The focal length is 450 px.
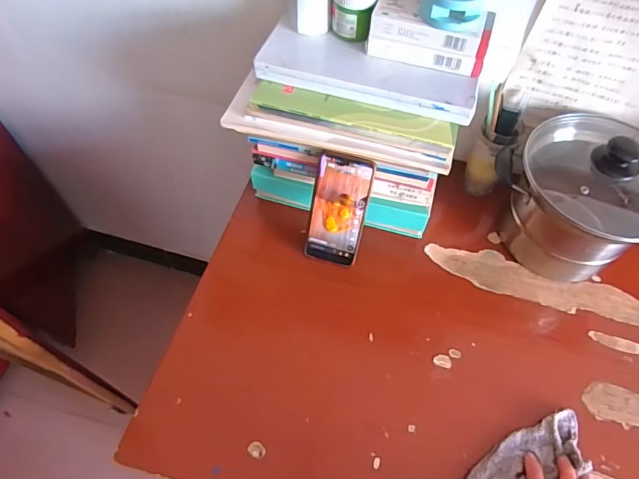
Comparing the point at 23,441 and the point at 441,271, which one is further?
the point at 23,441

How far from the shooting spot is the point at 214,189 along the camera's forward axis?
4.267 feet

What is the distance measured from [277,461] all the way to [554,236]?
0.474 m

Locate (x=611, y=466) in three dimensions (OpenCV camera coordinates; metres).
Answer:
(0.351, 0.273, 0.523)

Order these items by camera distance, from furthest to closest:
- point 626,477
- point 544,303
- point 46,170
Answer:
point 46,170 > point 544,303 > point 626,477

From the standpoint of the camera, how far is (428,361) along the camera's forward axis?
0.593 metres

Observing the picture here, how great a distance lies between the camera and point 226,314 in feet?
2.063

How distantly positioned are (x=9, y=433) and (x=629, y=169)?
1.565 meters

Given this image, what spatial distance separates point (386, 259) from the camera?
2.177 ft

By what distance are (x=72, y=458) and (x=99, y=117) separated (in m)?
0.934

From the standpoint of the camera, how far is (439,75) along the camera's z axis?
570 millimetres

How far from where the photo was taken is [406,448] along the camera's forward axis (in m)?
0.535

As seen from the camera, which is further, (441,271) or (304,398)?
(441,271)

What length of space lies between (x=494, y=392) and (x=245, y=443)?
0.322 meters

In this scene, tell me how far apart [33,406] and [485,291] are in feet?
4.227

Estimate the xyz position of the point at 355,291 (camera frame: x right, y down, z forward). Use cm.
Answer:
(5.3, 7.5, 64.3)

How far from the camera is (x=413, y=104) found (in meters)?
0.548

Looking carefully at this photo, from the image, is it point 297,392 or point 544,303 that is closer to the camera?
point 297,392

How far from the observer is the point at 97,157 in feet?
3.943

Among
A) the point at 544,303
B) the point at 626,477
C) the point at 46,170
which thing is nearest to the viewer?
the point at 626,477

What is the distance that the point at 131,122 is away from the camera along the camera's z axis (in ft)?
3.550

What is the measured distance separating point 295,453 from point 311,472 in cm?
2.9

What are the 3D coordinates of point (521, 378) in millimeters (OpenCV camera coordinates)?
(268, 184, 581)
